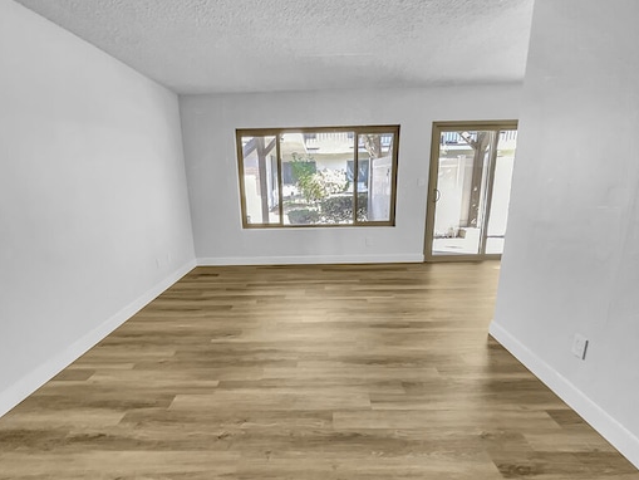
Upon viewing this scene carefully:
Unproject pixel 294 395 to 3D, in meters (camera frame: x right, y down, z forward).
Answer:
(-0.16, 0.99, 1.96)

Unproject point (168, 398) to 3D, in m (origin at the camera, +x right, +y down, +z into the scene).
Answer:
(-0.96, 1.01, 1.91)

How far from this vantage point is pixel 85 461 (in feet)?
4.73

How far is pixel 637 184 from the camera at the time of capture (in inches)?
61.3

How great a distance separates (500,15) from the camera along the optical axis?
2453 millimetres

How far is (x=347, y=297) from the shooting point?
11.8ft

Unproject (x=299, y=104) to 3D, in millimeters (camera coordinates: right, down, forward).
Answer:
(-297, -1864, 4545)

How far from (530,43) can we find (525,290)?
167 cm

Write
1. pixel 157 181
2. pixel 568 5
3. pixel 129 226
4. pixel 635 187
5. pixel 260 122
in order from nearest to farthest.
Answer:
pixel 635 187, pixel 568 5, pixel 129 226, pixel 157 181, pixel 260 122

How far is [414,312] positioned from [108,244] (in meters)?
2.98

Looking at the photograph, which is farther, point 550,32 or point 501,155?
point 501,155

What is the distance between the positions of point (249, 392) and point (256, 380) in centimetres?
14

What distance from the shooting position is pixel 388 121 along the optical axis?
15.1ft

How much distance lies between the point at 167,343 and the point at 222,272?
2.04m

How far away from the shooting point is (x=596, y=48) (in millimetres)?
1783

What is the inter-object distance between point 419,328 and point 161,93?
4.00 metres

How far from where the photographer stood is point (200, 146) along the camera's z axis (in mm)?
4570

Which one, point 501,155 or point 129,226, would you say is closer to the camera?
point 129,226

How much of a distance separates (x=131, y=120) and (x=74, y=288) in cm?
183

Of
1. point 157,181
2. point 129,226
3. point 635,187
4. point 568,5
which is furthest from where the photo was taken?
point 157,181

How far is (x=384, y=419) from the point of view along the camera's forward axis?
1762 millimetres

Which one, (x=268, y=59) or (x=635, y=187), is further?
(x=268, y=59)

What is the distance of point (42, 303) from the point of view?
6.72 ft
